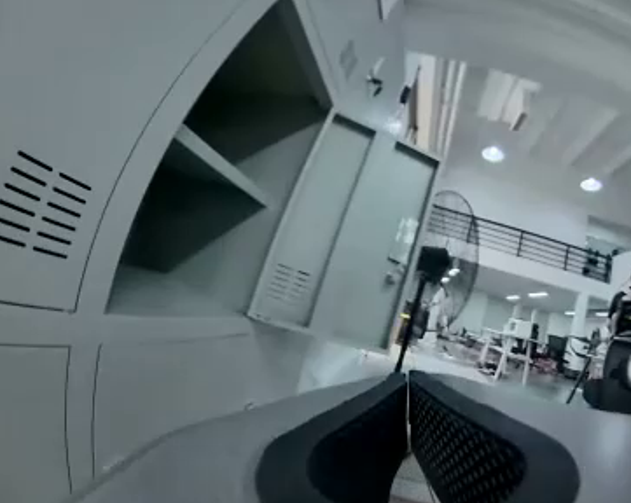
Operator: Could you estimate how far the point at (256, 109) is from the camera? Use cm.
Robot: about 59.0 cm
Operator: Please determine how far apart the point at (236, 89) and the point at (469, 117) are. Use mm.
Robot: about 5178 mm
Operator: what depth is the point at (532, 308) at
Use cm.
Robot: about 421.4 cm
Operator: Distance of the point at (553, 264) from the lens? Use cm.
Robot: about 412.1 cm
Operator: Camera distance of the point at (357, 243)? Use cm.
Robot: about 47.9 cm
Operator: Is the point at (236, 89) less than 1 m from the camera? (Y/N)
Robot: Y
